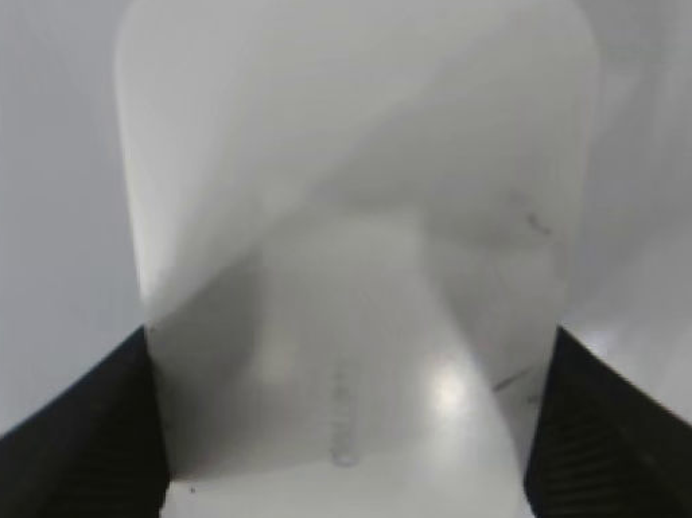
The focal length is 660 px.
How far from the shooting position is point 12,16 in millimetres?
114

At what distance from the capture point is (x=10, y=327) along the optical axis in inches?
6.08

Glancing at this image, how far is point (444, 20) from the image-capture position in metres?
0.083

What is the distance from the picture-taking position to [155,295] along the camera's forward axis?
0.098 metres

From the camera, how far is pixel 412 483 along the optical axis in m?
0.110

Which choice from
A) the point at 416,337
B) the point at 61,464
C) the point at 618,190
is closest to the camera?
the point at 61,464

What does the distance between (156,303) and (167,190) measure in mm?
18

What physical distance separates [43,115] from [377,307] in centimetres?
7.5

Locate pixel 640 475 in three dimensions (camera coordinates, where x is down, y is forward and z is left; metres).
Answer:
(0.023, 0.073, -0.032)

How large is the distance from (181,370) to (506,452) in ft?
0.173

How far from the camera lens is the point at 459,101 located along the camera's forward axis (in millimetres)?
86

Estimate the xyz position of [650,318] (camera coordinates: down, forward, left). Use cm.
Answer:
(1.2, 14.0, -6.4)

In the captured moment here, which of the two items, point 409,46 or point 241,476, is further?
point 241,476

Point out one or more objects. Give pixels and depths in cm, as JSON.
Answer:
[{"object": "eraser", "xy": [349, 191], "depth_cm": 9.1}]

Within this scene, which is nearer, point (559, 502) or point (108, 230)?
point (559, 502)

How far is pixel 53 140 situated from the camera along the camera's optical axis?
0.127 meters

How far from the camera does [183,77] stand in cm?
8.5

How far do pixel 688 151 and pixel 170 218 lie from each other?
3.60 inches
